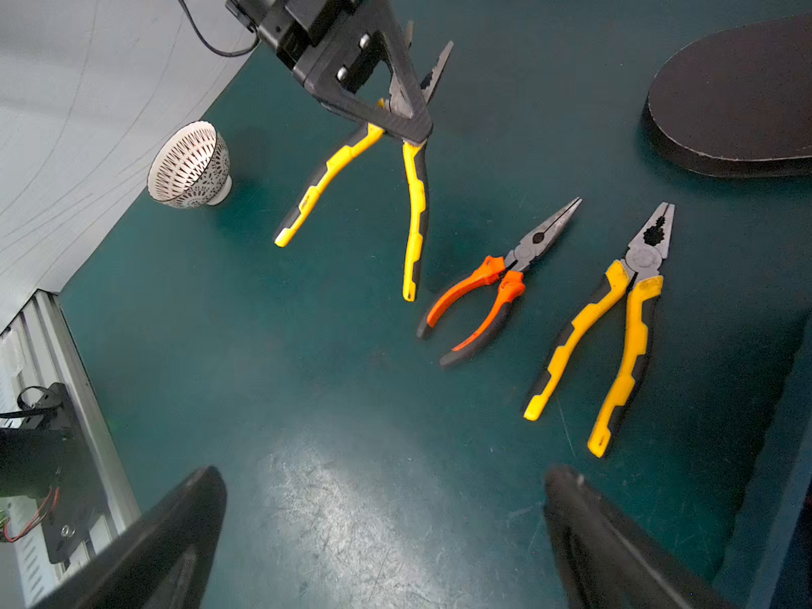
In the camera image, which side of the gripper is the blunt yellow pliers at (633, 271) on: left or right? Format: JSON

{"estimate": "right"}

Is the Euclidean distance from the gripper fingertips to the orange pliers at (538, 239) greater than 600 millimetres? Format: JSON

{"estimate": false}

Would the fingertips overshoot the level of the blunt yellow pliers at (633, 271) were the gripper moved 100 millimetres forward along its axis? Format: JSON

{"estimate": false}

